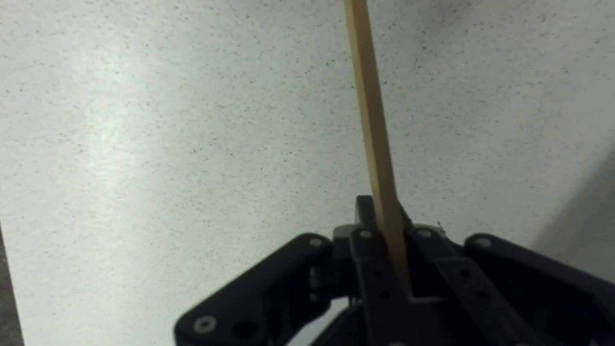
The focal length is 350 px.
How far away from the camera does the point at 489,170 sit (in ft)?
1.220

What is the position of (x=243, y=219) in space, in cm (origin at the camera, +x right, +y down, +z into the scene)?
(-6.9, 4.7, 37.0)

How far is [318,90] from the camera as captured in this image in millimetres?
300

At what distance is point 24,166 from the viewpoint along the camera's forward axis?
30.5cm

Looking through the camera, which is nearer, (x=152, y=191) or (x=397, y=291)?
(x=397, y=291)

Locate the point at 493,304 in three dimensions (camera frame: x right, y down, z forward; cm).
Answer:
(4.4, 3.1, 8.5)

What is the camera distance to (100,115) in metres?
0.289

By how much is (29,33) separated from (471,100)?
35.5 centimetres

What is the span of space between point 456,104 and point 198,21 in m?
0.231

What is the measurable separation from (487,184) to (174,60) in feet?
1.093

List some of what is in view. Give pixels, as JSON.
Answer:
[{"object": "stick", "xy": [371, 100]}]

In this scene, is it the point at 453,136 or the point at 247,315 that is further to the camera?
the point at 453,136

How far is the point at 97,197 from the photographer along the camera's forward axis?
33.2 centimetres

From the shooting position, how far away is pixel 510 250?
11.5 centimetres

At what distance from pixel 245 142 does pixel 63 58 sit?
149 millimetres

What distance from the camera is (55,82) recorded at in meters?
0.270

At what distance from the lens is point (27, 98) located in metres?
0.274

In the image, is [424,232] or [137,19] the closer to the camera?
[424,232]
